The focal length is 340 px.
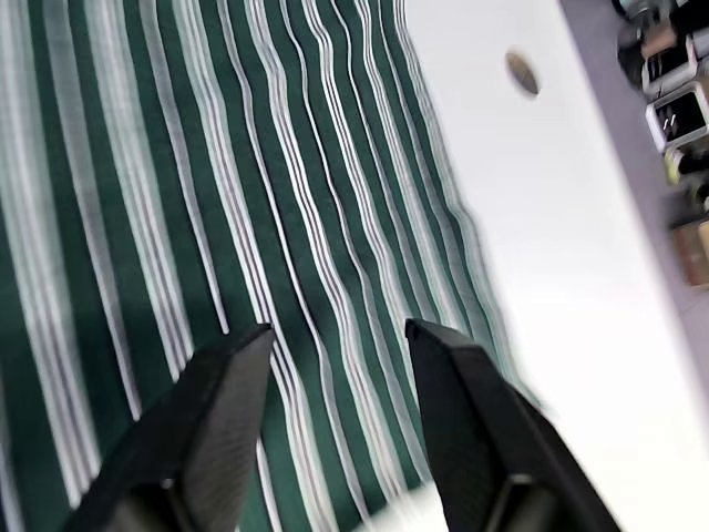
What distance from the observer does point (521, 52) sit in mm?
364

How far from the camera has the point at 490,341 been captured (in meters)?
0.251

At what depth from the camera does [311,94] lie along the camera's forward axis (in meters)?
0.210

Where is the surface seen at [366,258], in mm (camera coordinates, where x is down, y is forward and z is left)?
(-19, 206, -8)

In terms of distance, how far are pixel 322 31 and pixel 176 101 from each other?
0.118 metres

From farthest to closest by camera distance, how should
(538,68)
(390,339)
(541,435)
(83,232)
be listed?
(538,68) > (390,339) > (83,232) > (541,435)

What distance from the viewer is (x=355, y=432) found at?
17.6 cm

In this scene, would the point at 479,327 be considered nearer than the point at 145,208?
No

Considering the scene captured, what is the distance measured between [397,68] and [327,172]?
0.120 meters

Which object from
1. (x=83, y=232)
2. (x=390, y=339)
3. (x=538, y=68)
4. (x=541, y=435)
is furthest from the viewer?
(x=538, y=68)

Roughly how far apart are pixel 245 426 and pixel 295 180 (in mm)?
149

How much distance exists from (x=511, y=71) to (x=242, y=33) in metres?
0.283

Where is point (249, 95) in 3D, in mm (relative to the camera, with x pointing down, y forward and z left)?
(-108, 189, 58)

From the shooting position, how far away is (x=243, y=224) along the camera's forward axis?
0.564 ft

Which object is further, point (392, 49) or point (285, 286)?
point (392, 49)

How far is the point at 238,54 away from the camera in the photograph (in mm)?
191

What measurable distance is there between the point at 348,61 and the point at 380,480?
10.31 inches

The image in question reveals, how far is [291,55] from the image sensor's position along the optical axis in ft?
0.683

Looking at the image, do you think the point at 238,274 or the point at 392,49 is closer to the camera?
the point at 238,274

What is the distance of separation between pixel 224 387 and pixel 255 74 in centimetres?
19.3

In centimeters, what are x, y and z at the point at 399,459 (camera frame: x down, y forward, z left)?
(9.3, 18.5, -2.6)

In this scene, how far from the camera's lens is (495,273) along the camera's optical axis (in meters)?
0.269

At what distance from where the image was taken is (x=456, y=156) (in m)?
0.273
